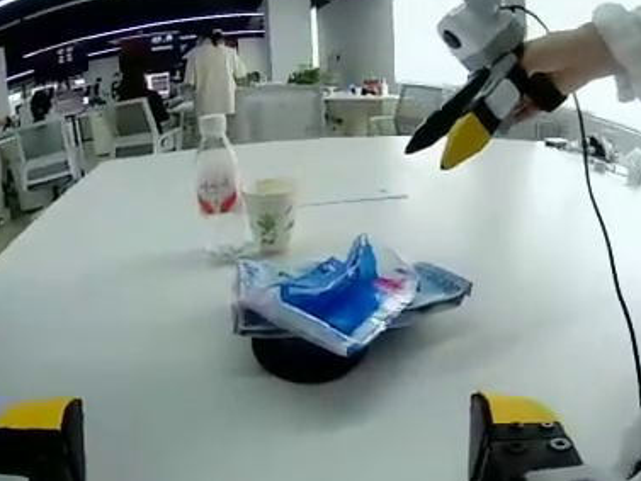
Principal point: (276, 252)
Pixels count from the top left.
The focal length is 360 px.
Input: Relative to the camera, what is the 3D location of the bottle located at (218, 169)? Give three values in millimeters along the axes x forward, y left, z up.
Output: 395, 66, 83
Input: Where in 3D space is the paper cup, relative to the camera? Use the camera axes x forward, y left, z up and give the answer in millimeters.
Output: 417, 7, 54
